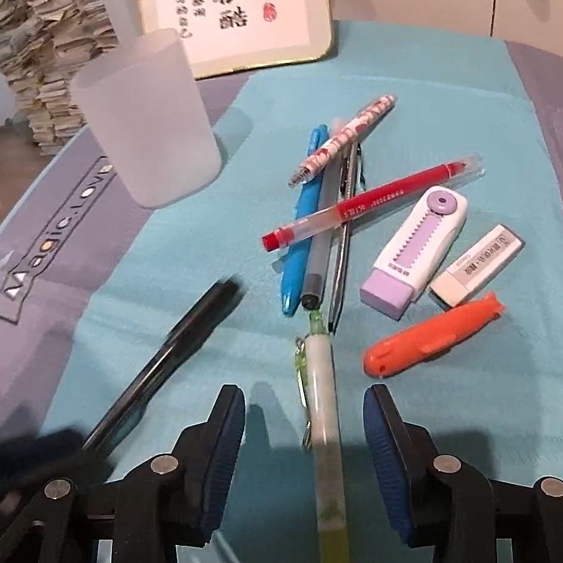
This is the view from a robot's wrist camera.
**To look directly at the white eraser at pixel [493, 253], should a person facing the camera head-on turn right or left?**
Left.

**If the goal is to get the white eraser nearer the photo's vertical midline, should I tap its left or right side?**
Right.

